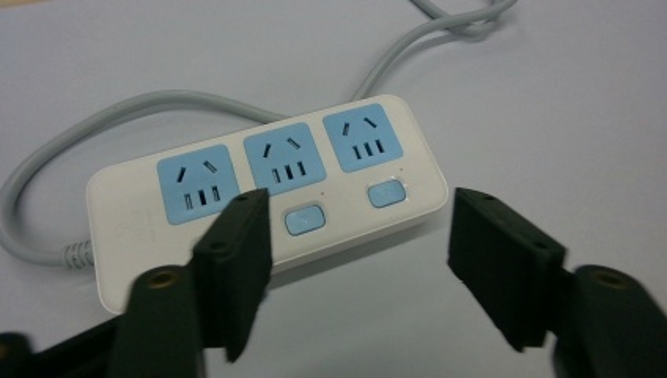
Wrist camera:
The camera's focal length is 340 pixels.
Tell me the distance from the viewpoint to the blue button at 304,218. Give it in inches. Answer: 6.3 in
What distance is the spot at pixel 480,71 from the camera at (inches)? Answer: 9.5 in
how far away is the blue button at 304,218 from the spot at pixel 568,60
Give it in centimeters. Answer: 24.2 cm
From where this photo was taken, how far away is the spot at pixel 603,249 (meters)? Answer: 0.202 m
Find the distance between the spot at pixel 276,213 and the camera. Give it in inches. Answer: 6.3 in
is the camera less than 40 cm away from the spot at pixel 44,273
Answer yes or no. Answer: yes
